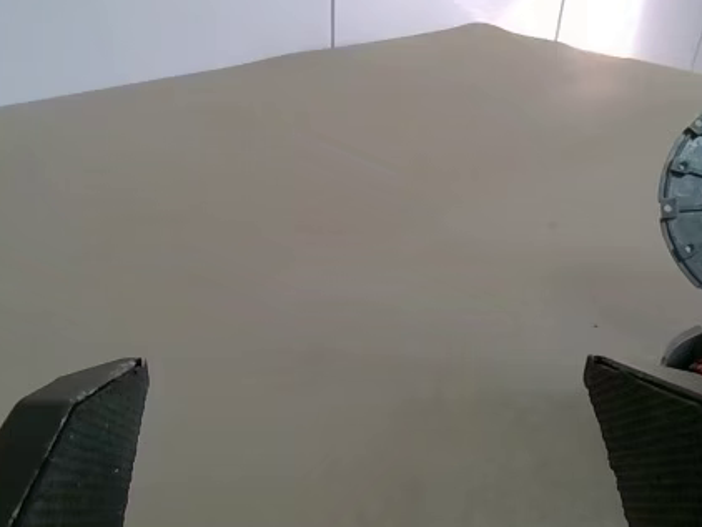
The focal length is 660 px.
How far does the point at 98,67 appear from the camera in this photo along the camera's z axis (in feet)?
1.815

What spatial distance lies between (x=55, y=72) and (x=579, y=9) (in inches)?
28.00

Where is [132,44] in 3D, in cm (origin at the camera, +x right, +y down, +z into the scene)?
(-18.9, -18.9, 56.4)

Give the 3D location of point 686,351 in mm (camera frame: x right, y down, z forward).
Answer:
(106, 28, 214)

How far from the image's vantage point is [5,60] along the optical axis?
50.5cm

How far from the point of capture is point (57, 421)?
69mm

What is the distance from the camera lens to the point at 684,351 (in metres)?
0.214

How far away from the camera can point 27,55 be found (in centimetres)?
51.3

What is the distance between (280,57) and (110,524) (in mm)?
667

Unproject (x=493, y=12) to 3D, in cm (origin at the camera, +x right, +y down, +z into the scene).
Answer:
(17.9, -31.9, 87.9)

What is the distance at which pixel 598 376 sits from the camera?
0.337 ft

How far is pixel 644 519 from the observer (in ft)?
0.288

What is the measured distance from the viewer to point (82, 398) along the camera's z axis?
0.246 feet

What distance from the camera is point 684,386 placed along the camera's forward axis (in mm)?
82
